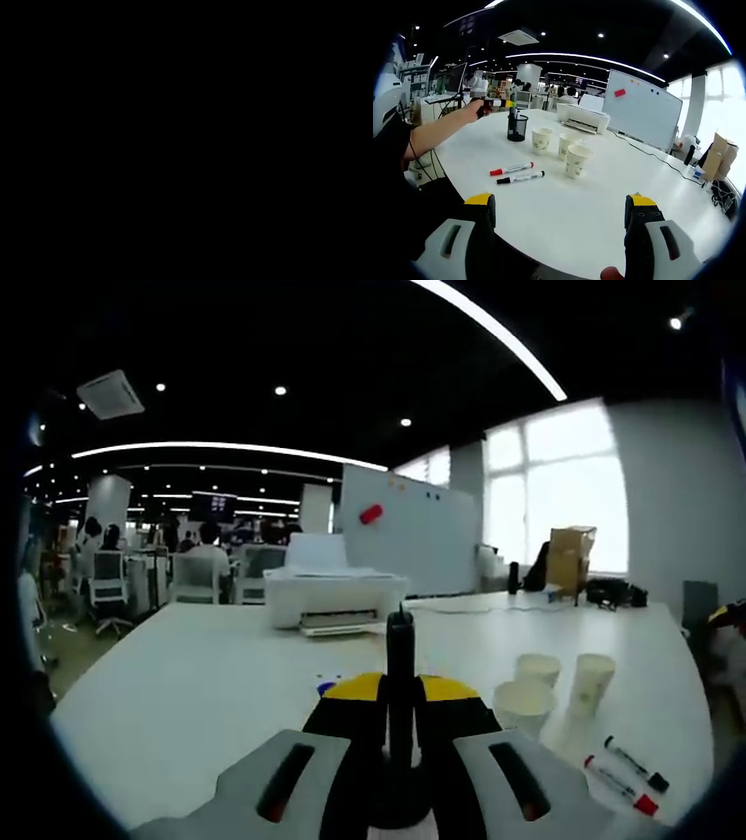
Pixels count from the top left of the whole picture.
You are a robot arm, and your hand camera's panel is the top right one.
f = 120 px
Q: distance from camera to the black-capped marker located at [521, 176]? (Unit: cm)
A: 29.5 cm
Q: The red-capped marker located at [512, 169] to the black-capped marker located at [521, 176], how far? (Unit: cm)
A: 4.3 cm
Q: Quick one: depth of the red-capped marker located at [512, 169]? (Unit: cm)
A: 31.8 cm
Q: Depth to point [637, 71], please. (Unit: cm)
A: 332.7 cm
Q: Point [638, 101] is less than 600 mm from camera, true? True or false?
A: False
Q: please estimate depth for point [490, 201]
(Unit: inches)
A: 3.3 in
